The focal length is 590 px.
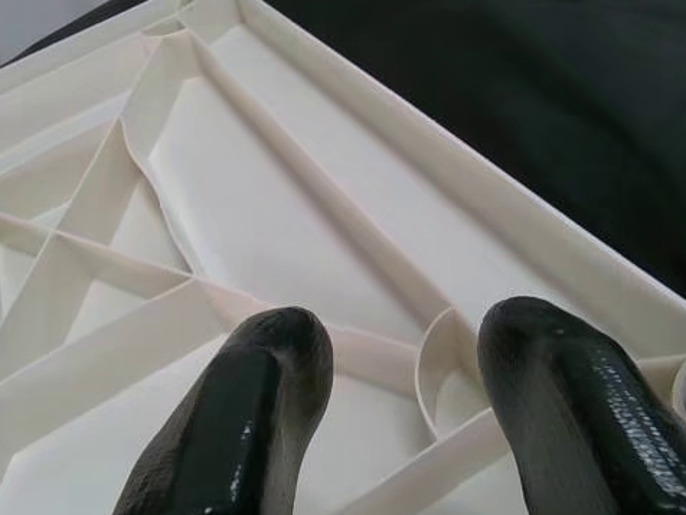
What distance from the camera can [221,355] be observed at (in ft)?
0.25

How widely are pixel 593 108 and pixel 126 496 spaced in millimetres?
283

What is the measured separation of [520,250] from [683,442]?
0.15 metres

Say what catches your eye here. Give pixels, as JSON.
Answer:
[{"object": "small round socket", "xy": [451, 391]}]

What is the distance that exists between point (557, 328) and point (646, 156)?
0.682 ft

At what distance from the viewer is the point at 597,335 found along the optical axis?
0.248ft

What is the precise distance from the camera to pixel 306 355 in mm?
87

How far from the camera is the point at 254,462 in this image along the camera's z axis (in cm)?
6.0

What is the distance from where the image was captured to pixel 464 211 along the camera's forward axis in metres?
0.22

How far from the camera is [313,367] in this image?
91 millimetres

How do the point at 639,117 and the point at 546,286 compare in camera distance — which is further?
the point at 639,117

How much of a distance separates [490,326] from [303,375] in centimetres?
3.4

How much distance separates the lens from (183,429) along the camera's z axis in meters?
0.07

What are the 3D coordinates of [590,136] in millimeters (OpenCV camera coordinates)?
(113, -55, 267)

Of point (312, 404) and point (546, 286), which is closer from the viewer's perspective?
point (312, 404)

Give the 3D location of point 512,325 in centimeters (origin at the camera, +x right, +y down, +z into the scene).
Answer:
(2.6, 1.0, 8.8)

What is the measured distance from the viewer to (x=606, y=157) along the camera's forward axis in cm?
25.3
